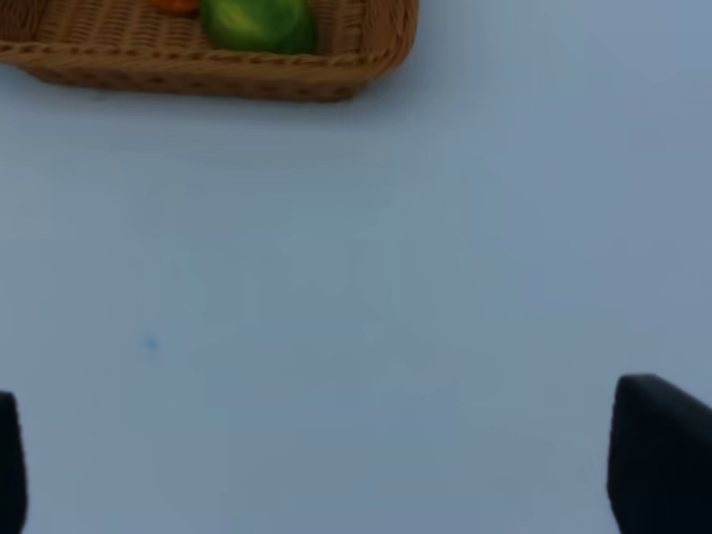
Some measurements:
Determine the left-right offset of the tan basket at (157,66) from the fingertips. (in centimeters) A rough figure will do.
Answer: 8 centimeters left
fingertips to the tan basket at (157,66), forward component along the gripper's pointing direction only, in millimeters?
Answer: about 382 millimeters
